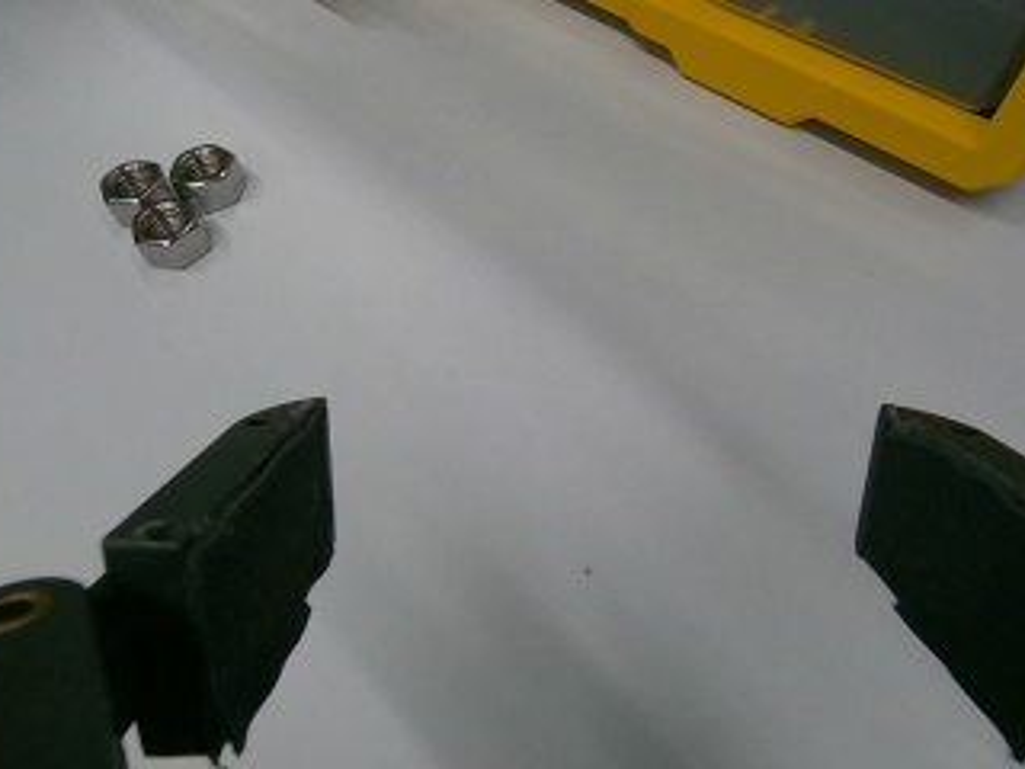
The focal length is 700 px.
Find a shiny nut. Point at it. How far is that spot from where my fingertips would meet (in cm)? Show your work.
Where the fingertips would meet: at (581, 437), depth ~ 11.2 cm
Shiny nut: at (136, 184), depth ~ 23.7 cm
Forward = object depth - fingertip depth = 23.7 - 11.2 = 12.5 cm
Right of the fingertips ~ -14.3 cm
Down from the fingertips ~ -7.8 cm
Distance = sqrt(forward**2 + right**2 + down**2) = sqrt(12.5**2 + (-14.3)**2 + (-7.8)**2) = 20.5 cm
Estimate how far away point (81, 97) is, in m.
0.284
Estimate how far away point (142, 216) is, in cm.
23.0
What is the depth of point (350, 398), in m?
0.202
